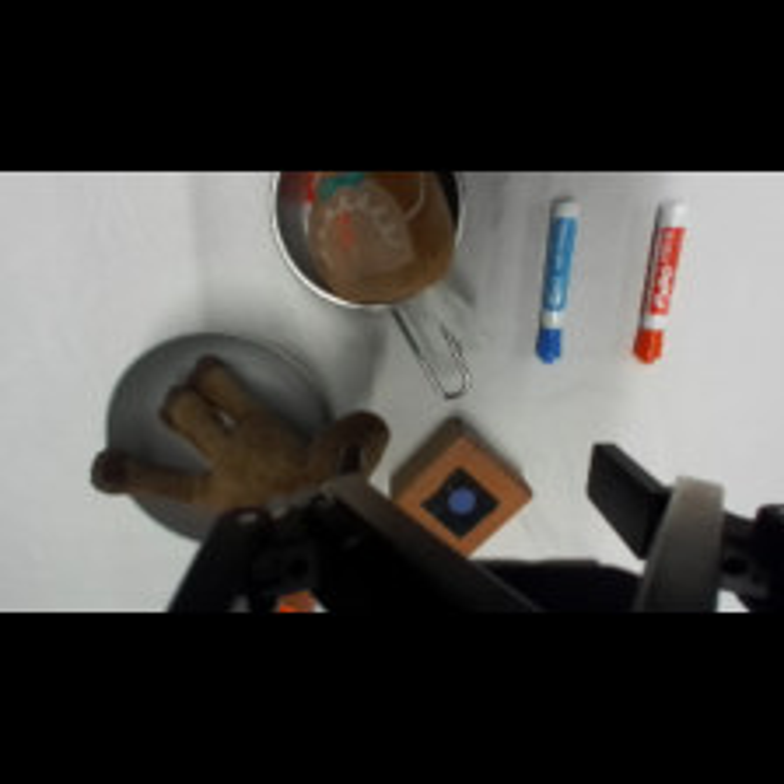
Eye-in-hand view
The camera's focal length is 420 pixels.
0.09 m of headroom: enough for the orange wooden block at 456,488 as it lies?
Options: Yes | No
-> Yes
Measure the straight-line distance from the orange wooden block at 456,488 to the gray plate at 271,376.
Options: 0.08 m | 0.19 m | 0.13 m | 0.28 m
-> 0.19 m
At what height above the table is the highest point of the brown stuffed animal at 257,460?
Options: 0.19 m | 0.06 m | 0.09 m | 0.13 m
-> 0.13 m
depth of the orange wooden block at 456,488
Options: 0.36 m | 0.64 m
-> 0.36 m
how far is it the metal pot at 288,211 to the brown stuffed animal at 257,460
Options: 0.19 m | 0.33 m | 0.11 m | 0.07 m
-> 0.19 m
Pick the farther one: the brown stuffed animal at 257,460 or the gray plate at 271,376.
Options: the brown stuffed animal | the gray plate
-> the gray plate
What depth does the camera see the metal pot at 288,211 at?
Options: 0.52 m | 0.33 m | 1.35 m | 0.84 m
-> 0.33 m
